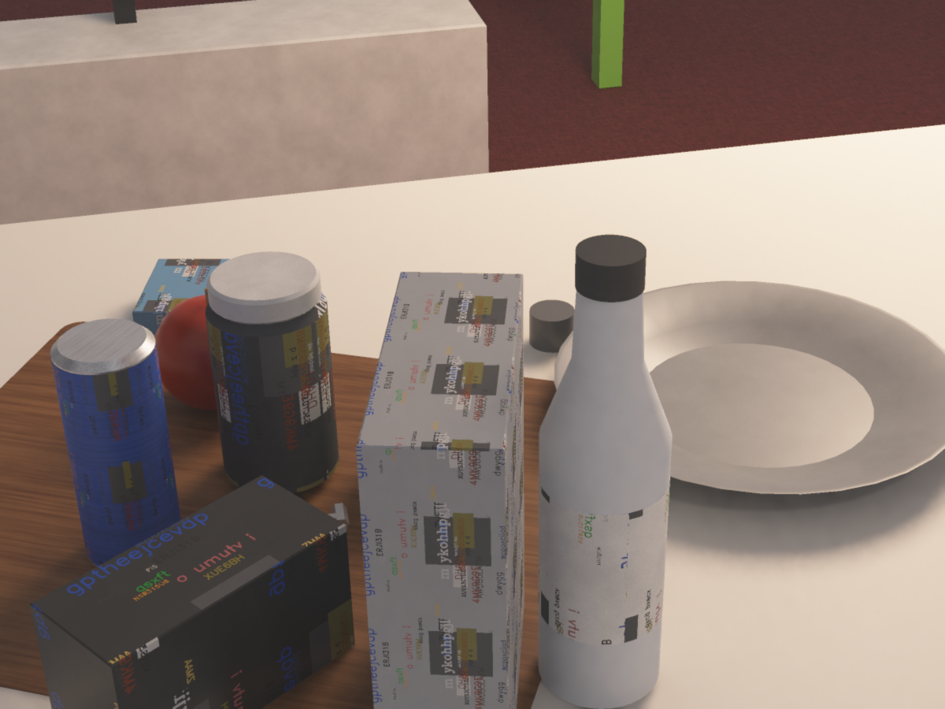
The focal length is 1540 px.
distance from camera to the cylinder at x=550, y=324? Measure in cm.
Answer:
102.6 centimeters or so.
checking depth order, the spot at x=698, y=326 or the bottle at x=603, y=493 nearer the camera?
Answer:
Closer: the bottle at x=603, y=493
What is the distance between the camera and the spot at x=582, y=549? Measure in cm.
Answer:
Maybe 69.6 centimeters.
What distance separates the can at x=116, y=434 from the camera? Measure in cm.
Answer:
Approximately 78.8 centimeters.
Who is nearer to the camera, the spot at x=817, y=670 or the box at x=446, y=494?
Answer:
The box at x=446, y=494 is closer to the camera.
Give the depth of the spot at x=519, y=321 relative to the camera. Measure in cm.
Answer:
68.2 centimeters, roughly.
